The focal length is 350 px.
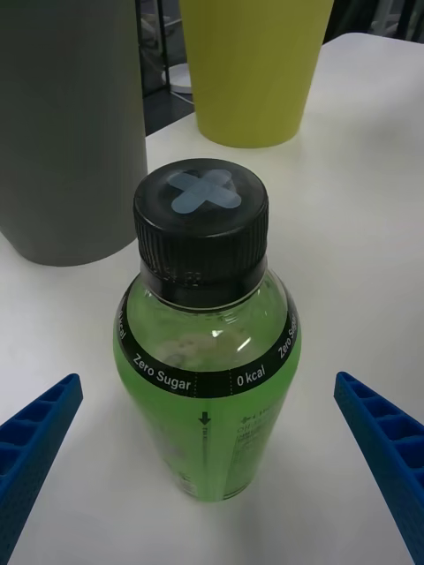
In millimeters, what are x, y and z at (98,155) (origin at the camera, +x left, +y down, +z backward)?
(90, -103, -276)

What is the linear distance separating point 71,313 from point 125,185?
12.6cm

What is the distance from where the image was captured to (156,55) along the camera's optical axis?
8.868ft

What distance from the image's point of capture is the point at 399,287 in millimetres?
323

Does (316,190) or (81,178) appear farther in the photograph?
(316,190)

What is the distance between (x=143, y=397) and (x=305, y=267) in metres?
0.27

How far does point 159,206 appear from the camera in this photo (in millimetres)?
73

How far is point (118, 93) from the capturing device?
259 millimetres

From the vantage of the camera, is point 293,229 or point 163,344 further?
point 293,229

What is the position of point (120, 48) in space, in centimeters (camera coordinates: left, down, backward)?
(6.3, -16.7, -24.2)

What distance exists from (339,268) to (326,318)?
64mm

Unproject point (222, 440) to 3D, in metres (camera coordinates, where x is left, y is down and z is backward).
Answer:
(-0.004, 0.051, -0.112)

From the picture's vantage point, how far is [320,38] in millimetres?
410

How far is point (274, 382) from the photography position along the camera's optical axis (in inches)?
3.85

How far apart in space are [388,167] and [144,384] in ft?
1.55

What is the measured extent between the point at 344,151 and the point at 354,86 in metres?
0.23

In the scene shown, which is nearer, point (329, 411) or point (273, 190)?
point (329, 411)

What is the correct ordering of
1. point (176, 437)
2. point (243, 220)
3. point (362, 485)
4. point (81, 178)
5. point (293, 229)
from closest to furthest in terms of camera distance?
point (243, 220), point (176, 437), point (362, 485), point (81, 178), point (293, 229)

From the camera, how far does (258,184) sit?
7.7 centimetres

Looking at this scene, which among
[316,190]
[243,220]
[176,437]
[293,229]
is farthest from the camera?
[316,190]

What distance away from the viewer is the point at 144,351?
3.74 inches

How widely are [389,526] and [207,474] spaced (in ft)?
0.45

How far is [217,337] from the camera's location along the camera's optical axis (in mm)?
88
